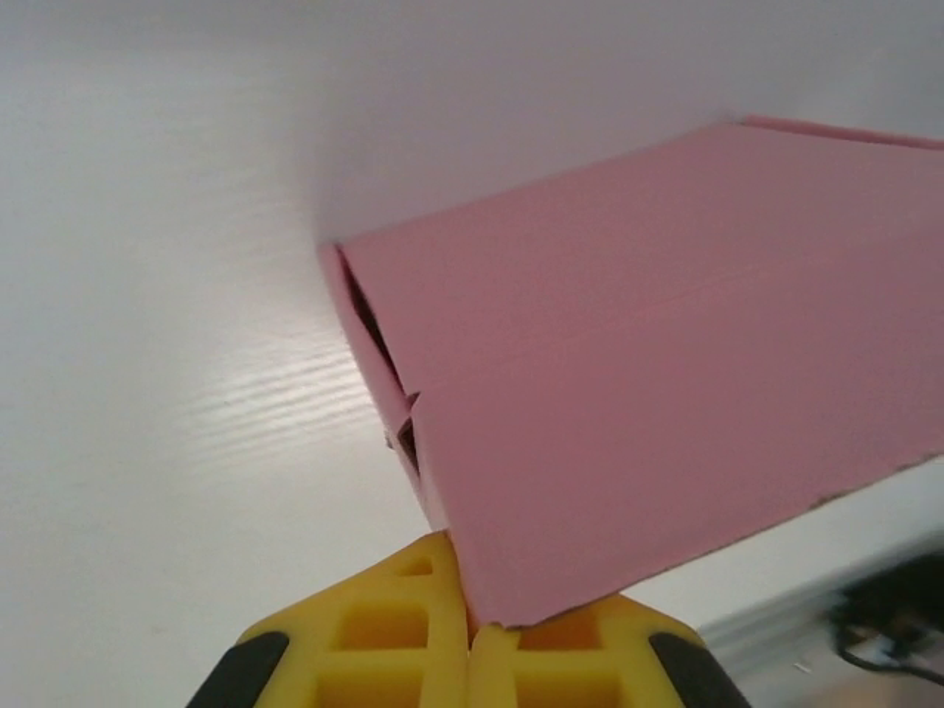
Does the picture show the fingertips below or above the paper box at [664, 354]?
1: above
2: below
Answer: 2
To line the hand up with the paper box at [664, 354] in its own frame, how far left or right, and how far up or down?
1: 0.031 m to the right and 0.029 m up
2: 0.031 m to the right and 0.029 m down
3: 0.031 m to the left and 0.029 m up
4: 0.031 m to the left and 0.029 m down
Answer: 1
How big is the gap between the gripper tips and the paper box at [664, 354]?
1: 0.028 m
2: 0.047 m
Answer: 2
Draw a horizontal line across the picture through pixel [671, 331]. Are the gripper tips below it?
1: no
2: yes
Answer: 2
